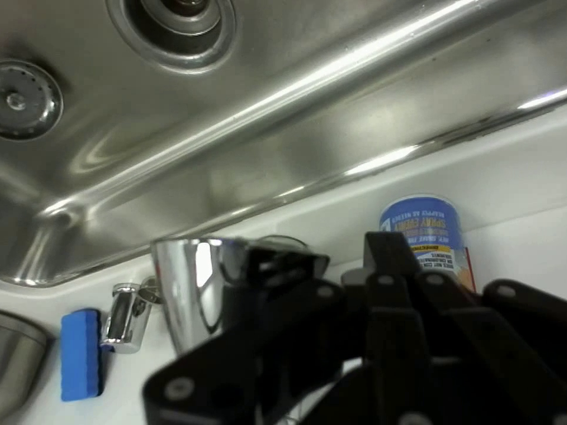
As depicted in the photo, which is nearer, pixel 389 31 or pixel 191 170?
pixel 389 31

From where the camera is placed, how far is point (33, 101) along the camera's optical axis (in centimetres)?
45.6

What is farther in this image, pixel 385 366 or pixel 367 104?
pixel 367 104

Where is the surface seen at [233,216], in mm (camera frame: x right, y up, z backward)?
(-50, -4, -440)

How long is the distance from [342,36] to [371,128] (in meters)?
0.09

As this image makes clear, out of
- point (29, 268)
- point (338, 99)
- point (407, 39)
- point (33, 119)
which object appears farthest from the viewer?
point (29, 268)

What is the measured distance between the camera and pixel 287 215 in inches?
15.78

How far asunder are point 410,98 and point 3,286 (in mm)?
532

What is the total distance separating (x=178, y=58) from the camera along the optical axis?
17.16 inches

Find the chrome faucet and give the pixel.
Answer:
(189, 289)

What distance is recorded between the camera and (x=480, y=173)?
32.1 cm

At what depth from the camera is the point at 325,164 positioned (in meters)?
0.39

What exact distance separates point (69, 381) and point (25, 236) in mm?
196

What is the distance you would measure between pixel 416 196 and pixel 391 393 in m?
0.29

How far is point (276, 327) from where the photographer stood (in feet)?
0.34

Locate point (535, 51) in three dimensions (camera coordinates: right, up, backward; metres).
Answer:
(0.178, 0.114, -0.298)

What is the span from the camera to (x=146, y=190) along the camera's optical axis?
539mm

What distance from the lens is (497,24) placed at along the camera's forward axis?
12.50 inches
